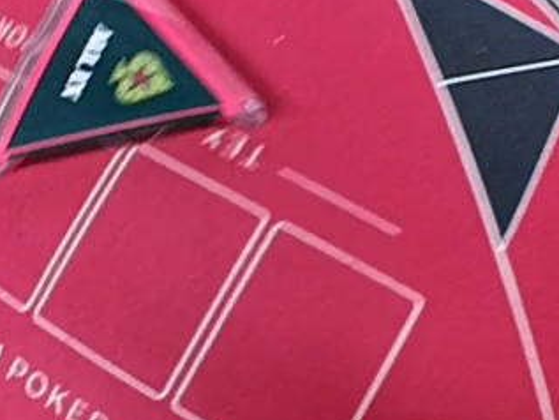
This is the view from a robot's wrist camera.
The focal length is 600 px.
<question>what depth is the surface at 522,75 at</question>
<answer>13.5cm</answer>
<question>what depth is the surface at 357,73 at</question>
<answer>13.6cm</answer>
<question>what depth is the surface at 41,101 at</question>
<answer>13.2cm</answer>
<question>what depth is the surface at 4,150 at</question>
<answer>12.9cm</answer>
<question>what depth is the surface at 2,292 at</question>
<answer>12.6cm</answer>
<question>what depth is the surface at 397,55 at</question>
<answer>13.7cm</answer>
